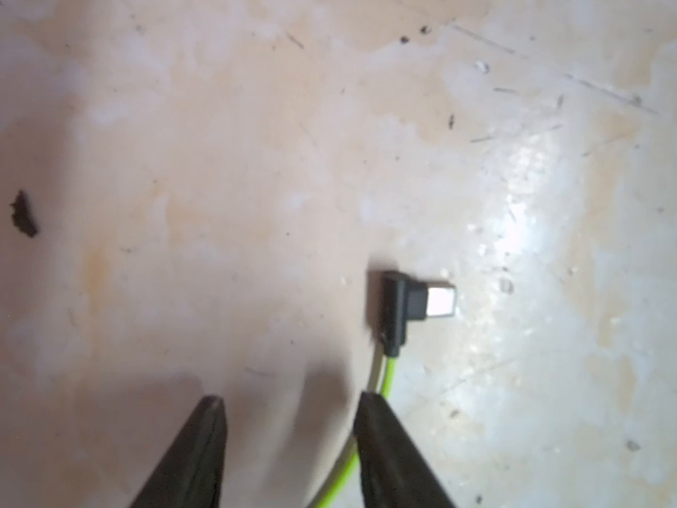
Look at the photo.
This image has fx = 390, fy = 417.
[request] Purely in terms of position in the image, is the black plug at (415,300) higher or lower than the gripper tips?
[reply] higher
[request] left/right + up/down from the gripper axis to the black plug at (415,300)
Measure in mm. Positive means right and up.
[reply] 32, 21
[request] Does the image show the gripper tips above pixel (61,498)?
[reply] yes
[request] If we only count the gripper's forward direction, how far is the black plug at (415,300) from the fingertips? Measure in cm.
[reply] 1.6
